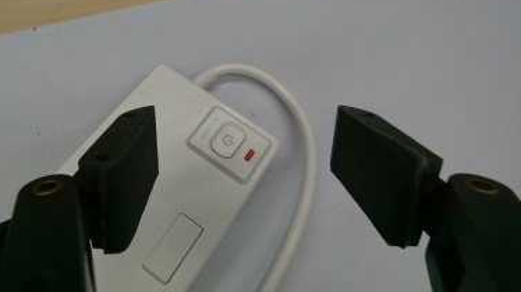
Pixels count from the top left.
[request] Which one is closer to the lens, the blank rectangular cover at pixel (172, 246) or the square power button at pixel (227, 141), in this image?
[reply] The blank rectangular cover
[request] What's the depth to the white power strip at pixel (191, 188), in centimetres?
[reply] 15.2 centimetres
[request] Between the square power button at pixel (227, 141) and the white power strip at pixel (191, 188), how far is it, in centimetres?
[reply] 3.1 centimetres
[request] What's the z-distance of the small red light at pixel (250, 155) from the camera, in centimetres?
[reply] 15.9 centimetres
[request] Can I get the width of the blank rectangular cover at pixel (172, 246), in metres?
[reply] 0.013 metres
